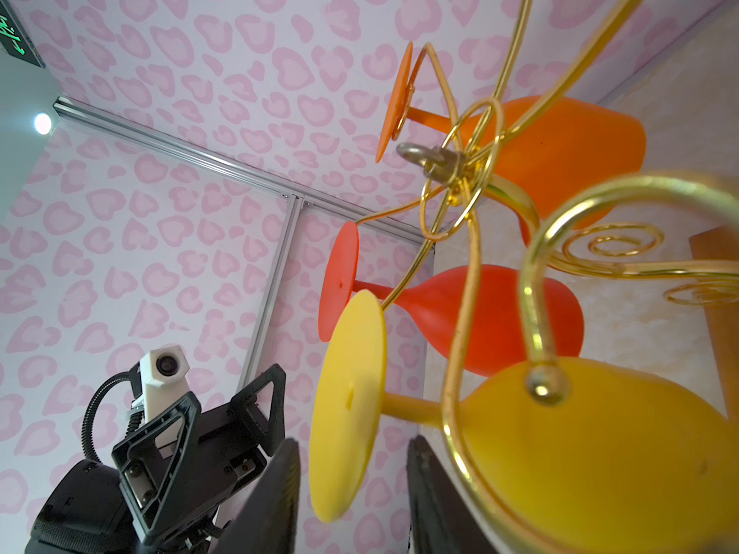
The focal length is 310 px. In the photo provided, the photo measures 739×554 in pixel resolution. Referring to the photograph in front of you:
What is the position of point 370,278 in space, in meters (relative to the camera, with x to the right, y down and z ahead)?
(-0.001, 0.005, 0.846)

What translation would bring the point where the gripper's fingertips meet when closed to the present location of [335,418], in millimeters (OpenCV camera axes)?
(-7, 3, 32)

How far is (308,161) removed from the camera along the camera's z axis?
0.729m

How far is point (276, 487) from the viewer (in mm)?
71

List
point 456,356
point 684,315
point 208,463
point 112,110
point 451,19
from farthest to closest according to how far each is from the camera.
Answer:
1. point 112,110
2. point 451,19
3. point 684,315
4. point 208,463
5. point 456,356

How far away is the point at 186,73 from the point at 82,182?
343 millimetres

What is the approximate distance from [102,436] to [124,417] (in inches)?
1.74

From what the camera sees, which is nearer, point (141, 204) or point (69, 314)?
point (69, 314)

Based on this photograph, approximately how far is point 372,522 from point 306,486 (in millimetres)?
167

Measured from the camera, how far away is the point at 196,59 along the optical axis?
54.7cm

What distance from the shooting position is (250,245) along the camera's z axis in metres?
0.751

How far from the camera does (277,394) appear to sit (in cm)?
27.1

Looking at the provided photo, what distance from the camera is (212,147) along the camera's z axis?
73.4 centimetres

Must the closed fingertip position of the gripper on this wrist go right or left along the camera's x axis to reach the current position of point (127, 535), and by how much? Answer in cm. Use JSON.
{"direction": "left", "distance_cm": 20.2}

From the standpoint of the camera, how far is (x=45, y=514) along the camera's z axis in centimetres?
23.3

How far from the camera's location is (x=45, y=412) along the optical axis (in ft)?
1.753

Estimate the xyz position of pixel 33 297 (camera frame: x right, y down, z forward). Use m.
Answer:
(-0.670, 0.037, 0.572)

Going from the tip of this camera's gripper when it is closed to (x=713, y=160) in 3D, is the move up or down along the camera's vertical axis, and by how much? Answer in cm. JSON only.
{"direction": "up", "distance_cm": 16.1}

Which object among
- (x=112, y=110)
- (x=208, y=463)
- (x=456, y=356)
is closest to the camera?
(x=456, y=356)

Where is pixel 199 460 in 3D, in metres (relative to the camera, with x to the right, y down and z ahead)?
(-0.139, 0.140, 0.242)

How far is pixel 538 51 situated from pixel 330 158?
0.418 m

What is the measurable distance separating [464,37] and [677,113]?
27.1cm

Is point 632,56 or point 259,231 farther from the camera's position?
point 259,231

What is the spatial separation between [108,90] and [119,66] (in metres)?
0.086

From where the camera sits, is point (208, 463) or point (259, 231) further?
point (259, 231)

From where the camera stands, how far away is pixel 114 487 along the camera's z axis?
26.0 centimetres

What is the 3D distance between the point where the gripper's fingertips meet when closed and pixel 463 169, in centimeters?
11.0
